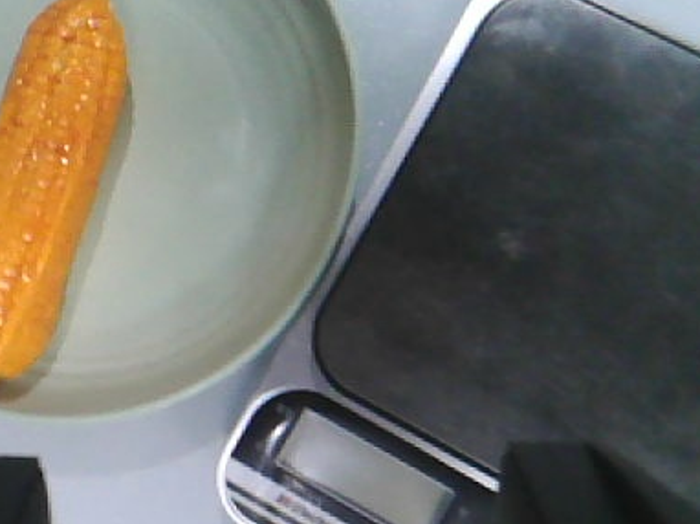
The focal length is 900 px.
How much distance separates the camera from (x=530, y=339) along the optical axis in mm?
280

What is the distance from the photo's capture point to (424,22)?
32.2 cm

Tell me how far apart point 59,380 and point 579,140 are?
186 mm

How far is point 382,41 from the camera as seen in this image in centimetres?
32.2

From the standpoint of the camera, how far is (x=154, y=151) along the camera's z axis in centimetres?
31.5

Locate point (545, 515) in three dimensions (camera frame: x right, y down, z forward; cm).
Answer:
(2.1, 2.7, 10.0)

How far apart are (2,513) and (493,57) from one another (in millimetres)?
224

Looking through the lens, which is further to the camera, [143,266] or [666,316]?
[143,266]

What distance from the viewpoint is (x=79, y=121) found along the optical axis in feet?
0.925

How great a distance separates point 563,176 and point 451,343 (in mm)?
60

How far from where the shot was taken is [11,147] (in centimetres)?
27.6

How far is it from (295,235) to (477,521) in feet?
0.355

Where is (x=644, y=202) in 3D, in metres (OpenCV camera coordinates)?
(0.087, -0.018, 0.282)

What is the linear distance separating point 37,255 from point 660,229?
19.1 cm

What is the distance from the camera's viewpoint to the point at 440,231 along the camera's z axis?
0.281 meters

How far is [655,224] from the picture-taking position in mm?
282

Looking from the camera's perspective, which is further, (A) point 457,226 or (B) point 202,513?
(B) point 202,513

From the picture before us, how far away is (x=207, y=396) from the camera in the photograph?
0.317 m

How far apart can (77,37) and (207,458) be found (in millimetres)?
150

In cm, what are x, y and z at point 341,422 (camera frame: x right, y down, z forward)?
(-0.3, 5.2, 29.2)

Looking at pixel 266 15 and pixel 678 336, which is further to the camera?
pixel 266 15
